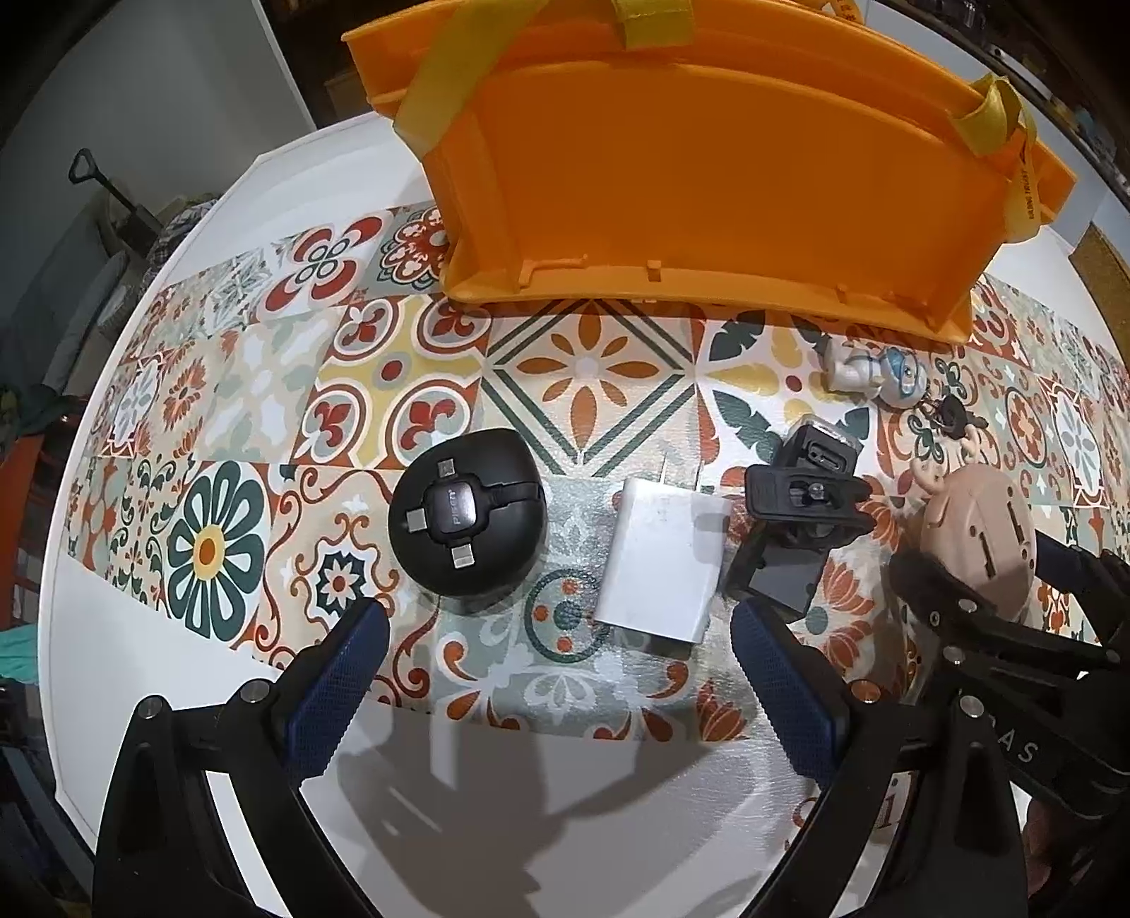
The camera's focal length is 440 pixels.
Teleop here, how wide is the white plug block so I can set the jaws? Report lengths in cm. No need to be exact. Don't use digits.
Three centimetres

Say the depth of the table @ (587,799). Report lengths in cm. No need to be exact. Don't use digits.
Twelve centimetres

